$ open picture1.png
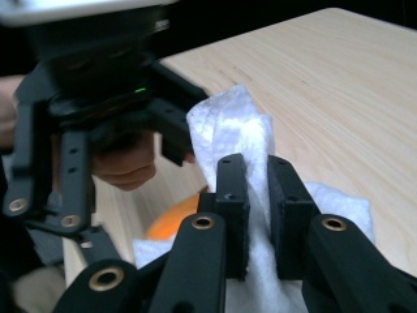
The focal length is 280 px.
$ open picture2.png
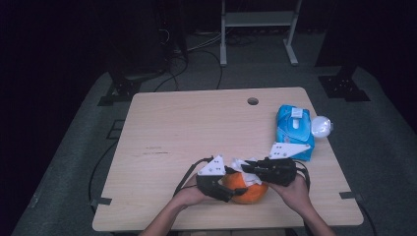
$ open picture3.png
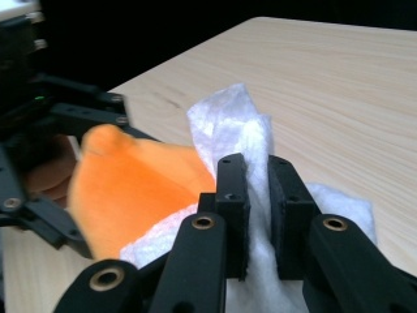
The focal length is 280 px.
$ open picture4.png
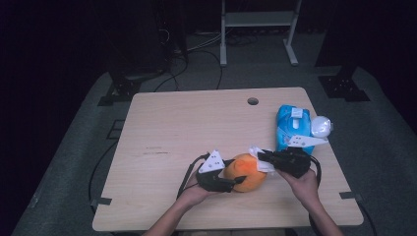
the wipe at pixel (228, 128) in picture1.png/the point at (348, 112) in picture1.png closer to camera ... The wipe at pixel (228, 128) in picture1.png
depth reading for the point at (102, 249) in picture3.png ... 10.3 centimetres
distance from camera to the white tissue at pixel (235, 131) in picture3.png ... 12.2 centimetres
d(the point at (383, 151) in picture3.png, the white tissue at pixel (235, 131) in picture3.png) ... 20.0 centimetres
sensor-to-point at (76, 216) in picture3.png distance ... 12.4 centimetres
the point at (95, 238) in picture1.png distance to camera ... 11.7 centimetres
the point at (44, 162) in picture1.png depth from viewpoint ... 13.4 centimetres
